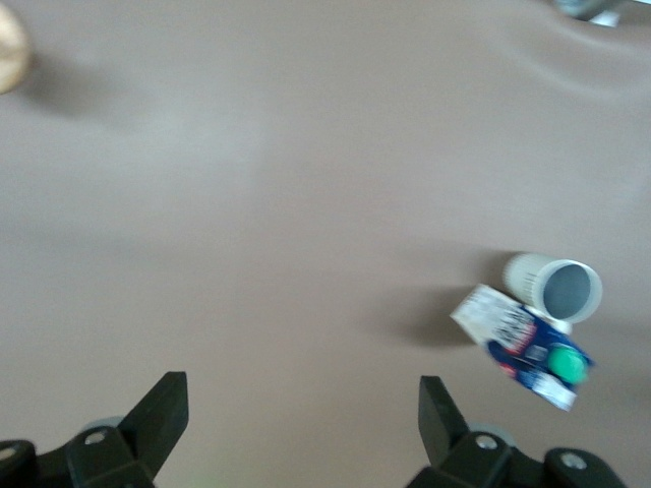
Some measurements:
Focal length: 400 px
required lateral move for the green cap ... right
